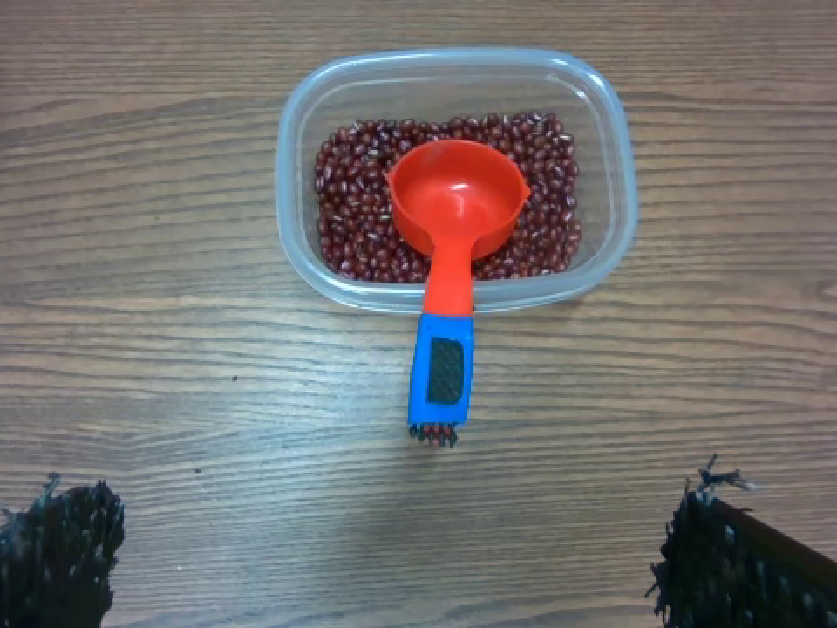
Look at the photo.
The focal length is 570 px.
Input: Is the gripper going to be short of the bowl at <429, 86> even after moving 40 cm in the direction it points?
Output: No.
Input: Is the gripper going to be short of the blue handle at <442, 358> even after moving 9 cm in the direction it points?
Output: Yes.
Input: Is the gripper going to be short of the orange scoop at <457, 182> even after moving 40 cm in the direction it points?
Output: No.
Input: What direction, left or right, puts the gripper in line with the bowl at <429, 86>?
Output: right
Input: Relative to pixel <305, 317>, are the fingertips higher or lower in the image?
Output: Lower.
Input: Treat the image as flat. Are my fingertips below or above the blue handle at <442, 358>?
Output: Below.
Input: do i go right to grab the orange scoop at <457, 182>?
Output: Yes.
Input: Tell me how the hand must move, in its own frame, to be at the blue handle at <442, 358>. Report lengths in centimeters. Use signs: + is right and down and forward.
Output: [+1.5, +3.6, +12.0]
